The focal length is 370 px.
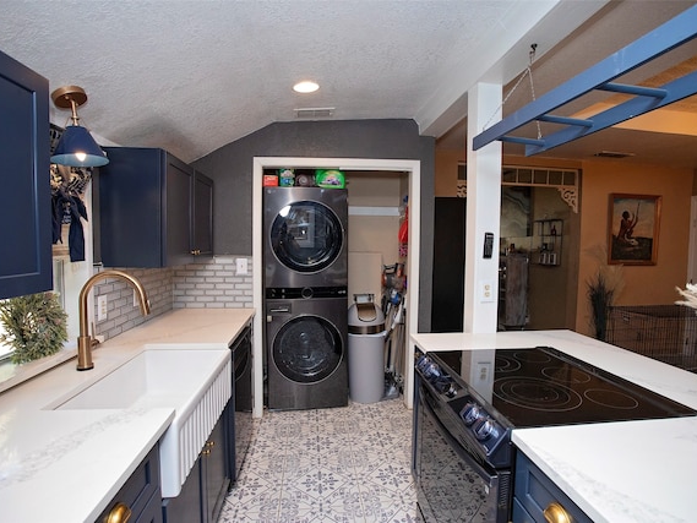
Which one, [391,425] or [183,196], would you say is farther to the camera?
[391,425]

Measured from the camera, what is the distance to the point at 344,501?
2.07 metres

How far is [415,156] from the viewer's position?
10.2 ft

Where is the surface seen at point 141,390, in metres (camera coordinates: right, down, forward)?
(-1.01, 0.63, 1.84)

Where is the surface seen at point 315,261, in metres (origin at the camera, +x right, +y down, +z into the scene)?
(-0.27, 0.00, 3.11)

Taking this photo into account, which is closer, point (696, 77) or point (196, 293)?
point (696, 77)

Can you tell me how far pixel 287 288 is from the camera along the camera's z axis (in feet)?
10.1

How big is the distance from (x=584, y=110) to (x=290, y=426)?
11.3 feet

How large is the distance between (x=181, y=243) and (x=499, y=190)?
6.19ft

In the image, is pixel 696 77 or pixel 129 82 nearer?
pixel 696 77

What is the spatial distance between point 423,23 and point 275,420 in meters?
2.85

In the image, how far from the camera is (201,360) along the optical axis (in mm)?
1927

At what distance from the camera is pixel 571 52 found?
1870mm

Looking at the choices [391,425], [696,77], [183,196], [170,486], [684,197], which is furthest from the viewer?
[684,197]

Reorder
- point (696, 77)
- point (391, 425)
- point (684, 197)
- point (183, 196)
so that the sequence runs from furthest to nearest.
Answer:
point (684, 197), point (391, 425), point (183, 196), point (696, 77)

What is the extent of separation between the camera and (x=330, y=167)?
3.07 meters

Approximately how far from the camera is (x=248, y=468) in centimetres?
238

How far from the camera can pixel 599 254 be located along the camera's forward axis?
4464mm

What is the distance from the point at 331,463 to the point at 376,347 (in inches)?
42.4

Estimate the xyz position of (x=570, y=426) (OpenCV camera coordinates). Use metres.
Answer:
(0.62, 0.46, 1.03)

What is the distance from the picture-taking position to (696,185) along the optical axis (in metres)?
4.52

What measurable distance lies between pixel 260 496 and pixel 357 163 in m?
2.41

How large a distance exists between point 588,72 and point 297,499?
7.75 feet
